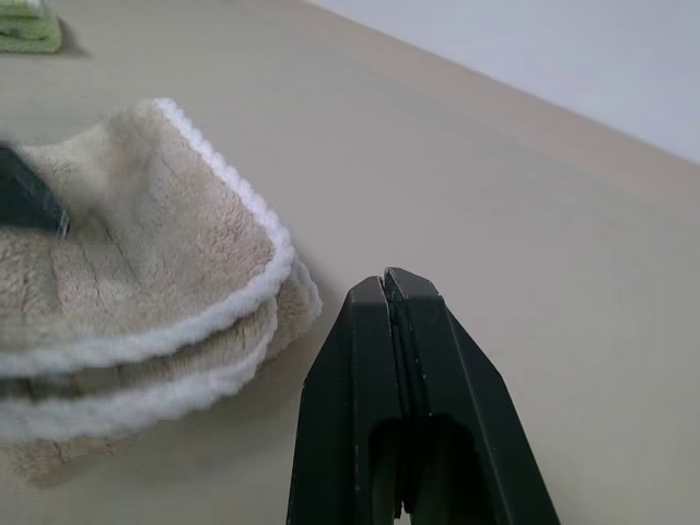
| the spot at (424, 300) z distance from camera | 3.0 in. |
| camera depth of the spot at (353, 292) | 3.2 in. |
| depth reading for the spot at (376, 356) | 2.6 in. |
